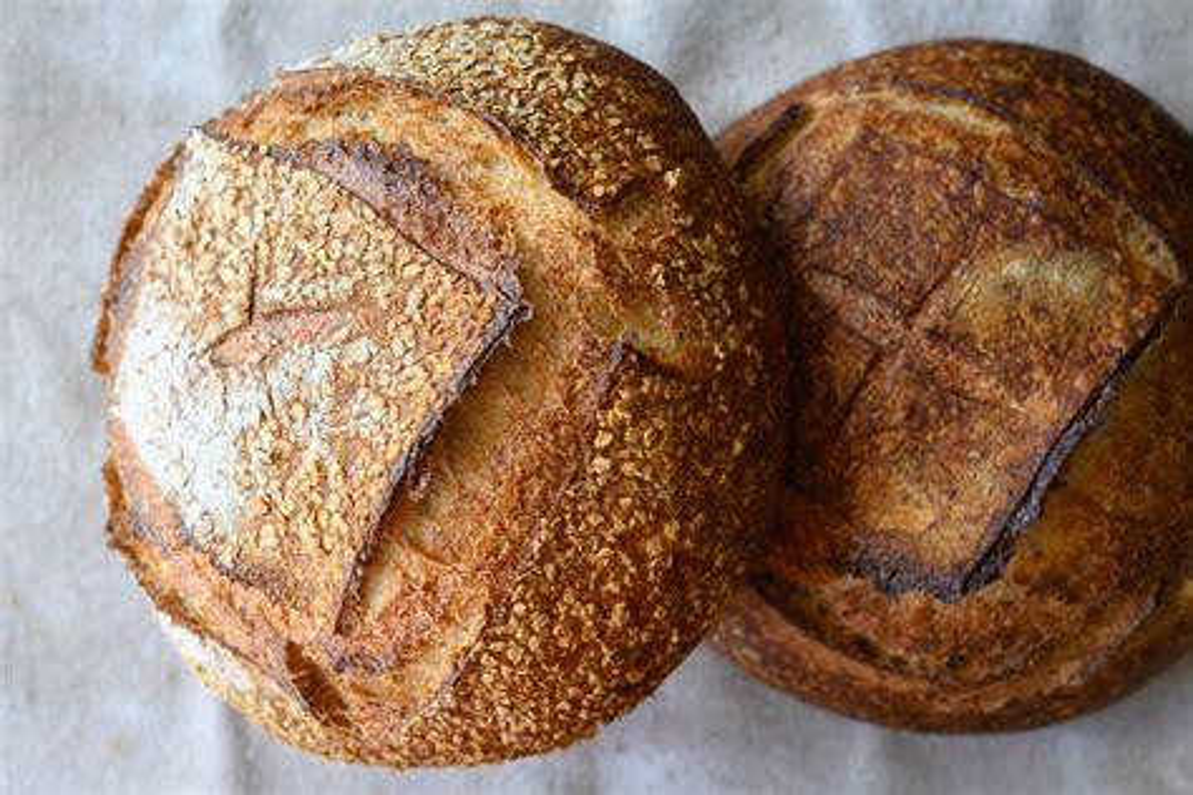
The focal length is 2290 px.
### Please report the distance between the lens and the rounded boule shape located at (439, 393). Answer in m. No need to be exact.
0.66

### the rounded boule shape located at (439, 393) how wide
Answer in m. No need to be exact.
0.23

